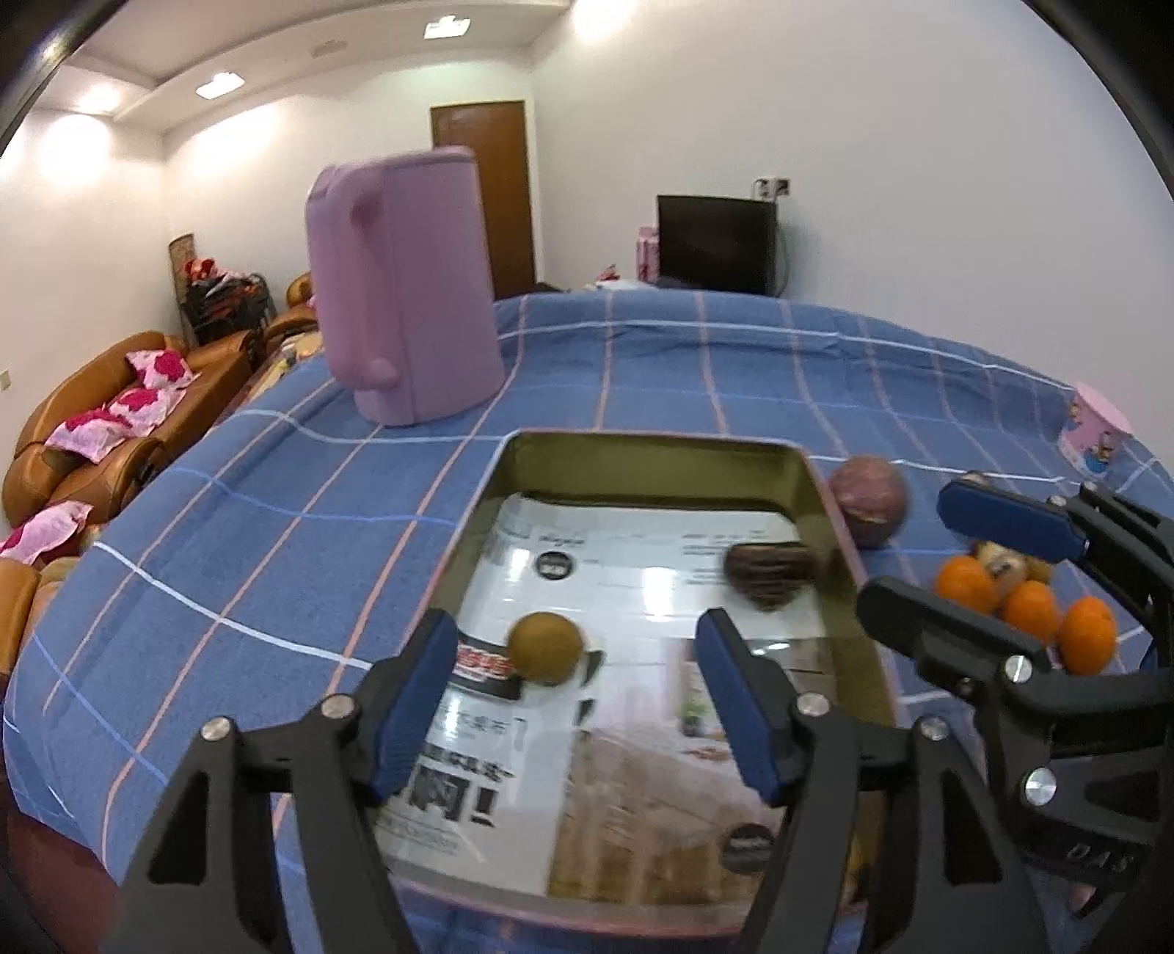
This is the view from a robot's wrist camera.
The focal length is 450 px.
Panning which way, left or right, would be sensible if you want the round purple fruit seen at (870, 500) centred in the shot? right
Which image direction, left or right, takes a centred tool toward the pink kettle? left
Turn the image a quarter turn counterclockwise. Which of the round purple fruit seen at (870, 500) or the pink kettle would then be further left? the pink kettle
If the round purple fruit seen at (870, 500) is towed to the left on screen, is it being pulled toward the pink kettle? yes
